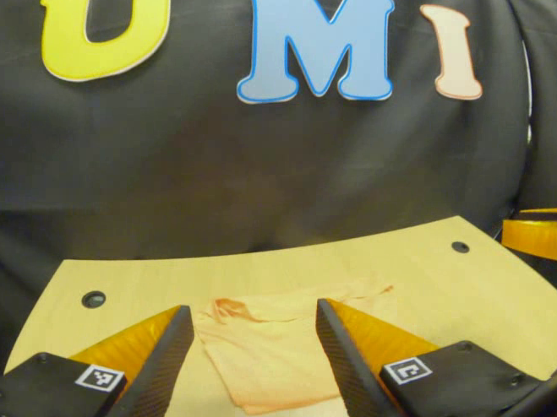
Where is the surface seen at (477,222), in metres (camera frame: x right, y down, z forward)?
(0.737, 0.077, 0.796)

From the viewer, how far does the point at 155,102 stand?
42.2cm

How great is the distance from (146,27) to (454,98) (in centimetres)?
77.0

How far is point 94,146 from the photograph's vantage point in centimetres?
42.2

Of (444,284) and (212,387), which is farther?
(444,284)

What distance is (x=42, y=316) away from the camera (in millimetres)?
344

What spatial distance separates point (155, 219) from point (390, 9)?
794 millimetres

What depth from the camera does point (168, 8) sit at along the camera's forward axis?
0.345 meters

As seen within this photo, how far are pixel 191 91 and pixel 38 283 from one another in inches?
28.76

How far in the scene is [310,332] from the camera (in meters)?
0.408

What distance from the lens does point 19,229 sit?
0.435 m

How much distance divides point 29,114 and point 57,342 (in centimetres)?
52.3

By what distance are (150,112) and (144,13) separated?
0.242 metres

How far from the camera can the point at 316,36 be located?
0.437 metres

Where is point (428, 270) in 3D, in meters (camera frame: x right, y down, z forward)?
(0.340, 0.164, 0.531)

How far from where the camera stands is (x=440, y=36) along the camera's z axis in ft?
1.604

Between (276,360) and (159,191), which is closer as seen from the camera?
(276,360)

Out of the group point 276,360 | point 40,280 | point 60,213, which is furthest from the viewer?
point 40,280

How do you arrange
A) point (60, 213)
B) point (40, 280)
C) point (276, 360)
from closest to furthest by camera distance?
point (276, 360) → point (60, 213) → point (40, 280)

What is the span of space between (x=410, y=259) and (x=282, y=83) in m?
0.520

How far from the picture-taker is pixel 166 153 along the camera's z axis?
18.59 inches

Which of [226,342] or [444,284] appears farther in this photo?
[444,284]

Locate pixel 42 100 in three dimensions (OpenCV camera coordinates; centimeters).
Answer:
(-47.2, -23.9, 34.6)
